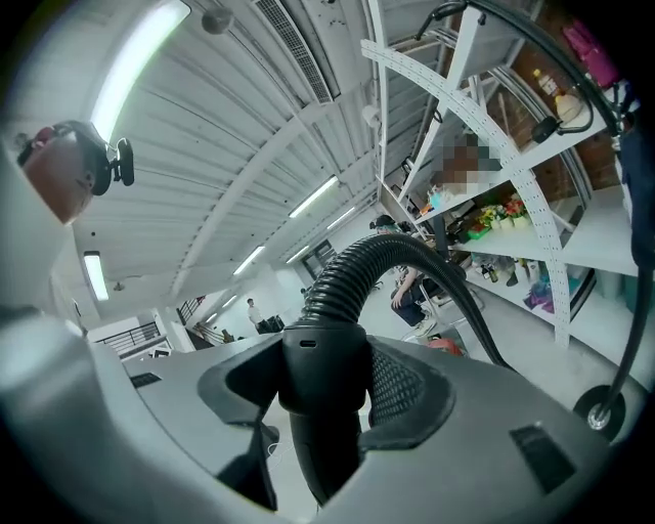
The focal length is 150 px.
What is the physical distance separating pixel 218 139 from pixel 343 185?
250.8 cm

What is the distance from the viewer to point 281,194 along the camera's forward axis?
9.760ft

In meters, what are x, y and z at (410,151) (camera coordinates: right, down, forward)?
(1.297, -1.574, 1.848)

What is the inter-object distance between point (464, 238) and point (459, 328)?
852 millimetres

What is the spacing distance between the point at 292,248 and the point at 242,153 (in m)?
4.700

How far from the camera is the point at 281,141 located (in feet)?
5.429

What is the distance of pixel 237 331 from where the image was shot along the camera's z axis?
5.831 meters

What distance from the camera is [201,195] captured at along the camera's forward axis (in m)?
1.758

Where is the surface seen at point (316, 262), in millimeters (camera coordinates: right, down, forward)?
(-269, 175, 6331)

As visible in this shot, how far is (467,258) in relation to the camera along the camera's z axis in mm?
1576

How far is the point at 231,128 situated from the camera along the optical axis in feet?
4.099

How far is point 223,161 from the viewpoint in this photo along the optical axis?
155.8 cm

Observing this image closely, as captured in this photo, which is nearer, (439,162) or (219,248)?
(439,162)

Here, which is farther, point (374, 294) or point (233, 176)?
point (374, 294)

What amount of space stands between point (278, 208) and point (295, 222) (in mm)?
980

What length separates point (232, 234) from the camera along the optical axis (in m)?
3.085

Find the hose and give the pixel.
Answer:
(349, 275)

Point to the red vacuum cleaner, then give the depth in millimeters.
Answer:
[448, 344], 623 millimeters
